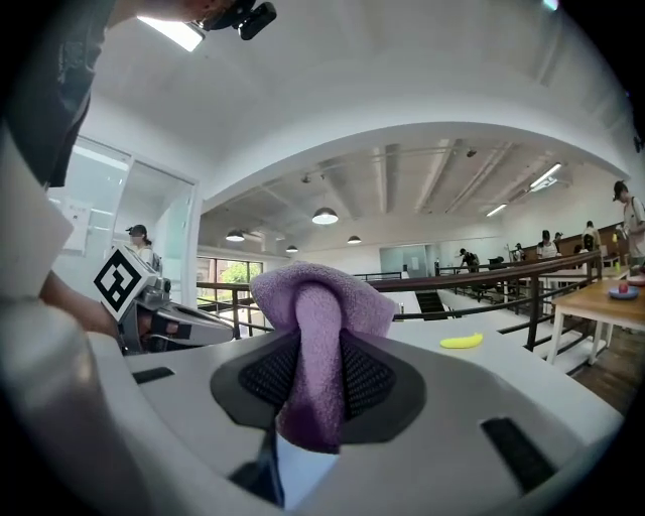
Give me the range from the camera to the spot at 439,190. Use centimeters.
421.0 cm
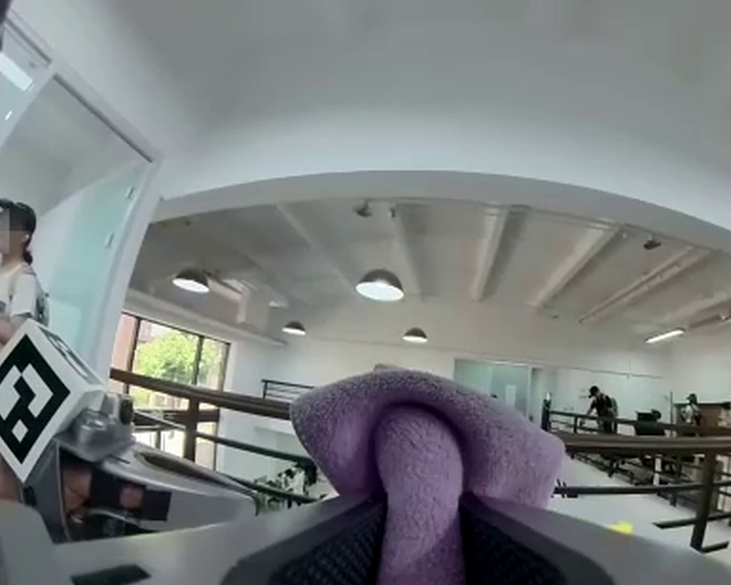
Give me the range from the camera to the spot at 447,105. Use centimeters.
162.2 cm
